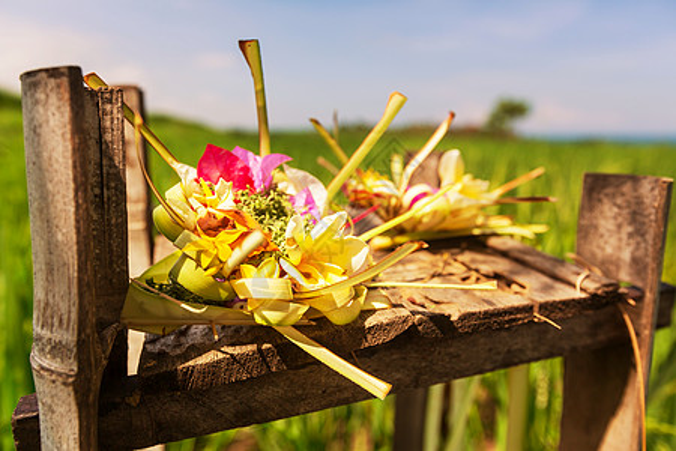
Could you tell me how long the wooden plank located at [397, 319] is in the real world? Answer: Approximately 326 millimetres
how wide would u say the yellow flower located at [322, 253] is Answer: Approximately 53 millimetres
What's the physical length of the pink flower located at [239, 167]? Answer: Approximately 59 millimetres
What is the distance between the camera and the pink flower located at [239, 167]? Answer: Approximately 426 millimetres
